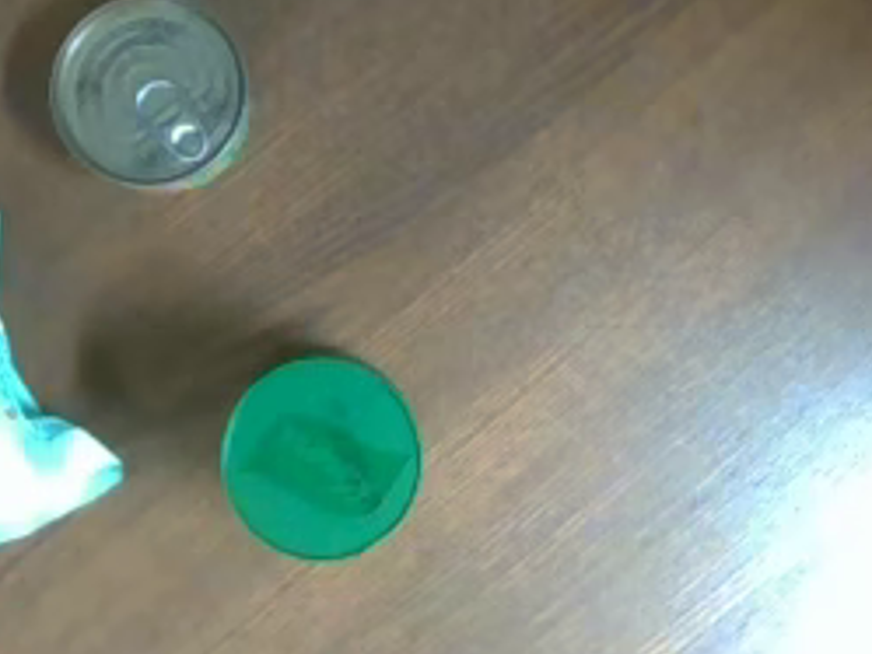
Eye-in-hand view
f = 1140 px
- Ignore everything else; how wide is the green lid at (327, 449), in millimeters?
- 64 mm
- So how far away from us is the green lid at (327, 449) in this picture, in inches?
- 14.6 in
